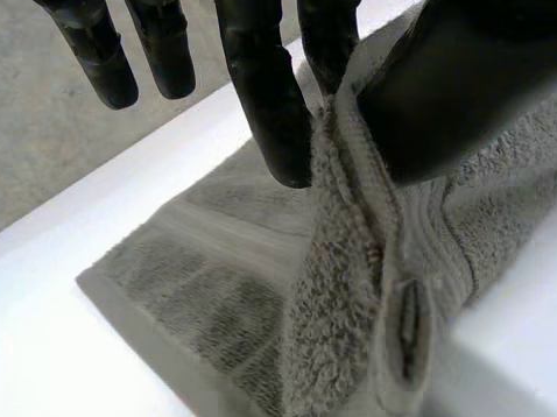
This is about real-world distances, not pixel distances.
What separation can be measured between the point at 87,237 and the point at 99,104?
0.29m

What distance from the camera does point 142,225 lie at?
407mm

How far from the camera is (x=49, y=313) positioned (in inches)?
13.89

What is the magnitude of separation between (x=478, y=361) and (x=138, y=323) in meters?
0.20

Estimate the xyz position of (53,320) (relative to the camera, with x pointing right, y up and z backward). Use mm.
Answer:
(-164, -82, -341)

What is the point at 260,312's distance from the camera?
25.0cm

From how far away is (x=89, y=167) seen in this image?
681 millimetres

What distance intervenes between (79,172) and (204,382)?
0.53 meters

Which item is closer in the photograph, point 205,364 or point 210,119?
point 205,364

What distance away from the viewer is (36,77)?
2.051ft

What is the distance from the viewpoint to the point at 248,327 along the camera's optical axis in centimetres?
24.5

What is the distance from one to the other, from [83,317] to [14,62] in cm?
43.4

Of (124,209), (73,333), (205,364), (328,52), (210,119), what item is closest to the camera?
(328,52)

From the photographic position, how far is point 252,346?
23.3 centimetres

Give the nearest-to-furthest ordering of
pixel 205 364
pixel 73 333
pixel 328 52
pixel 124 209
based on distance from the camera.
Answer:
pixel 328 52 → pixel 205 364 → pixel 73 333 → pixel 124 209

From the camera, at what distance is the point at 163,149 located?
58.8 centimetres

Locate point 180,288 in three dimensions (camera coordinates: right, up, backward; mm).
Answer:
(-63, -52, -297)

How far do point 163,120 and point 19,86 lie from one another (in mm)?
185

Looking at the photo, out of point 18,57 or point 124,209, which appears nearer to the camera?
point 124,209

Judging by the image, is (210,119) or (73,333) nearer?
(73,333)

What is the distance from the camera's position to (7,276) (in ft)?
1.48

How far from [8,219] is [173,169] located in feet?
1.03

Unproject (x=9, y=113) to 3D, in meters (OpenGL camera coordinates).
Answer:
(-0.349, 0.123, -0.626)
